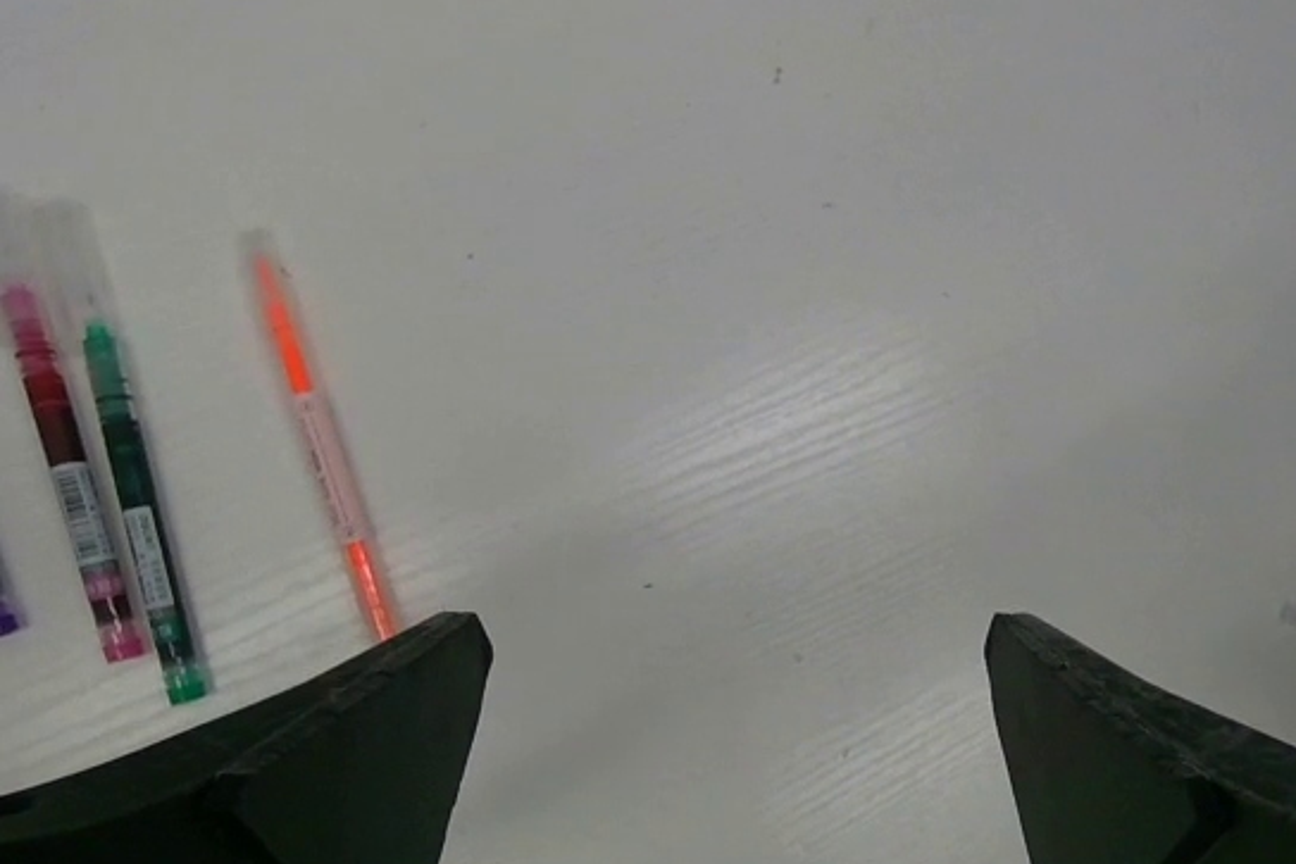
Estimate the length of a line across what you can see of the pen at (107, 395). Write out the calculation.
Real size: about 15.2 cm
Opposite edges: (59, 203), (184, 700)
Size in pixels = sqrt((184 - 59)^2 + (700 - 203)^2) = 512 px
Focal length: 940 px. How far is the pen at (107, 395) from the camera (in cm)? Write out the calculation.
Depth = focal length * real size / size in pixels = 940 * 15.2 / 512 = 27.9 cm
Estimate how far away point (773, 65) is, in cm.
33.8
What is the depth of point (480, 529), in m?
0.298
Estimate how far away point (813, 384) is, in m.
0.332
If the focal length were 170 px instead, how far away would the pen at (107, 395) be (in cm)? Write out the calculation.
Depth = focal length * real size / size in pixels = 170 * 15.2 / 512 = 5.0 cm
